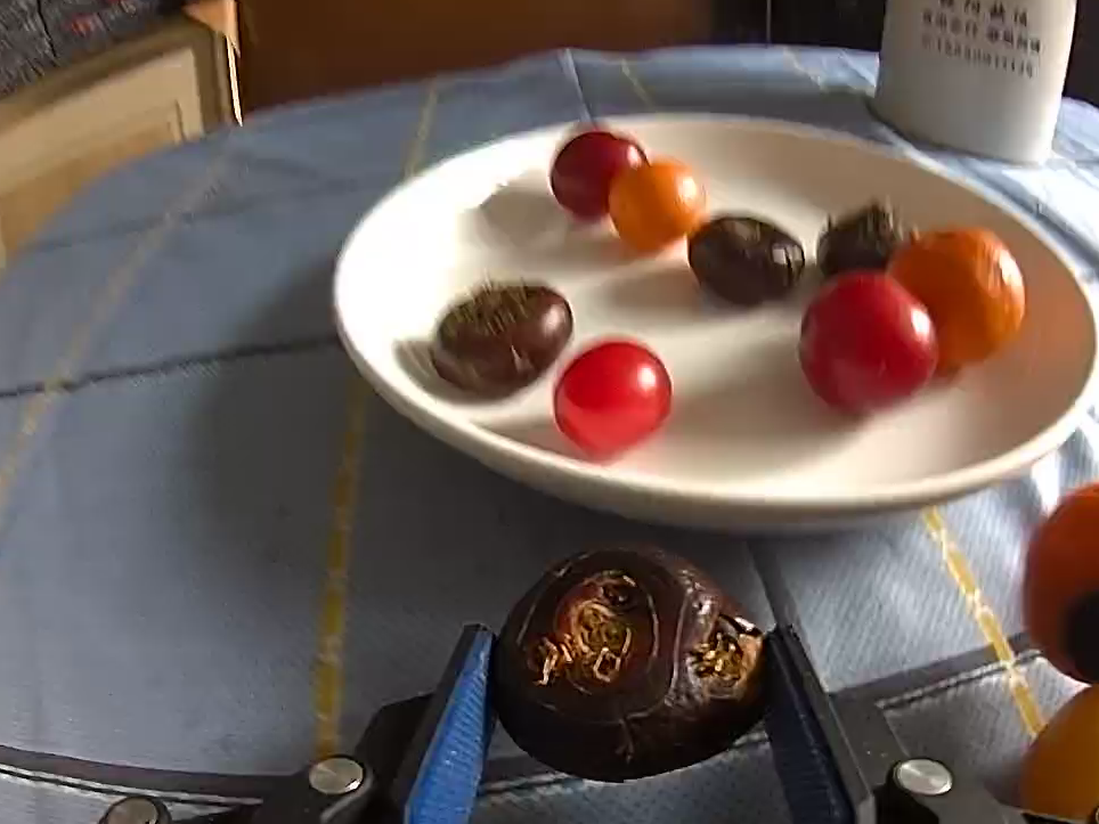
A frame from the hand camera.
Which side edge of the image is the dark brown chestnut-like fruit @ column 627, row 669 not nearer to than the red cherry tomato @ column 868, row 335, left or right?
Right.
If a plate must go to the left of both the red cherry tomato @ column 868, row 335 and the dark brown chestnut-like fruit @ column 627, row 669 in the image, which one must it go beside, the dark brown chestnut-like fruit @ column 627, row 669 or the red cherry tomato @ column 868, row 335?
The dark brown chestnut-like fruit.
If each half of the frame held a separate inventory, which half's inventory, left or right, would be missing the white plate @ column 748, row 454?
Left.
